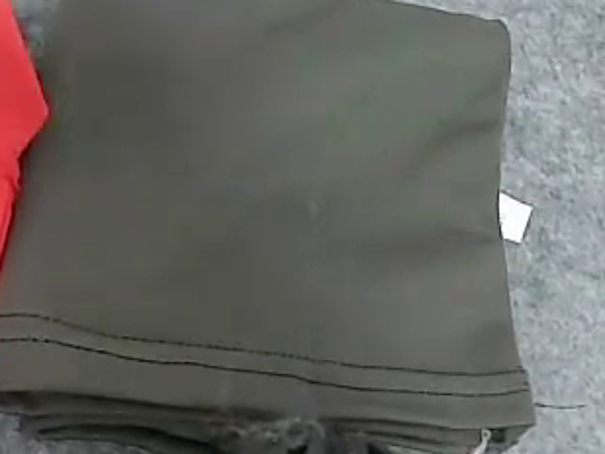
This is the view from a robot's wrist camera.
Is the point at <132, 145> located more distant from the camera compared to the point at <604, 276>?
No.

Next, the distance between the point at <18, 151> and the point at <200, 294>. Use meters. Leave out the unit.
0.056

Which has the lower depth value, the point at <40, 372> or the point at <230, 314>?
point at <40, 372>

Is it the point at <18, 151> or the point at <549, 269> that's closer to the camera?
point at <18, 151>

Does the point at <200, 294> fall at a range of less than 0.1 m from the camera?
No.

